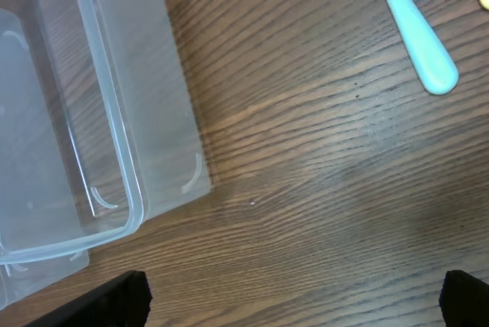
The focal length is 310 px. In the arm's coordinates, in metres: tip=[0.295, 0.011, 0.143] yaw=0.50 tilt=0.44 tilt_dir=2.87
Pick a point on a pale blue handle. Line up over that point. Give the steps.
Pale blue handle: pixel (432, 60)
Spot straight below the gripper: (356, 193)
Error right in the picture ≈ 0.048 m
Error up in the picture ≈ 0.094 m
Picture right, in the arm's axes = (cos(yaw), sin(yaw)) = (cos(0.50), sin(0.50)) = (0.878, 0.479)
Picture up, in the arm's axes = (-sin(yaw), cos(yaw)) = (-0.479, 0.878)
Move = error right · picture right + error up · picture up = 0.048 · (0.878, 0.479) + 0.094 · (-0.479, 0.878) = (-0.003, 0.106) m
Goal = tip + move = (0.295, 0.011) + (-0.003, 0.106) = (0.292, 0.117) m
Length of the move = √((-0.003)² + 0.106²) = 0.106 m
Already lined up (within 0.02 m)? 0.106 ≥ 0.02, so no
